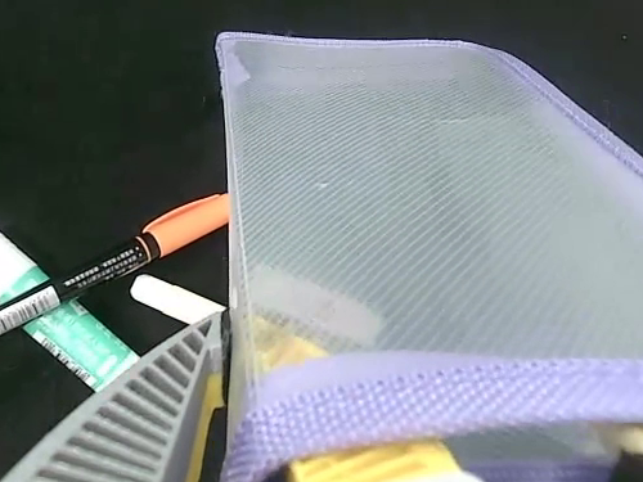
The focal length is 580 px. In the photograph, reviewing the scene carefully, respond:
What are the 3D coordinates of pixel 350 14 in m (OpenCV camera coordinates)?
(0.014, -0.112, 0.290)

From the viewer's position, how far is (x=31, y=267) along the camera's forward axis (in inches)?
8.48

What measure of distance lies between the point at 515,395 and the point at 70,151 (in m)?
0.210

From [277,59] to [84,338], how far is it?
0.479 feet

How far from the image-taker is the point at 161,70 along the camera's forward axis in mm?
258

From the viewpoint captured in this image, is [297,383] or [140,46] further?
[140,46]

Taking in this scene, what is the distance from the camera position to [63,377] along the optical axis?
231 millimetres

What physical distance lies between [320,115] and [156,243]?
88 millimetres

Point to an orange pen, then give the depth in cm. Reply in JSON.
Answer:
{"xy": [62, 296], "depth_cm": 21.0}

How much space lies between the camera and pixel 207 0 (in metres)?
0.268

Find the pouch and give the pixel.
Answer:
(434, 223)

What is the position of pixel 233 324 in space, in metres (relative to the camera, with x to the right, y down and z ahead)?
(-0.021, 0.019, 0.135)

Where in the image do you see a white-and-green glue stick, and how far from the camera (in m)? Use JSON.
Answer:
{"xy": [85, 351], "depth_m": 0.217}

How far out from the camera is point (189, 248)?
9.84 inches

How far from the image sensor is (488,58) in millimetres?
306

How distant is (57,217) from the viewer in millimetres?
238

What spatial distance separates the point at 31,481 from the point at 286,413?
0.038m

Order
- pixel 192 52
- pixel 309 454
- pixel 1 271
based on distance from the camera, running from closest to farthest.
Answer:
1. pixel 309 454
2. pixel 1 271
3. pixel 192 52

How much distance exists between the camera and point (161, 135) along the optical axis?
0.834 feet

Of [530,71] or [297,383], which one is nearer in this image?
[297,383]
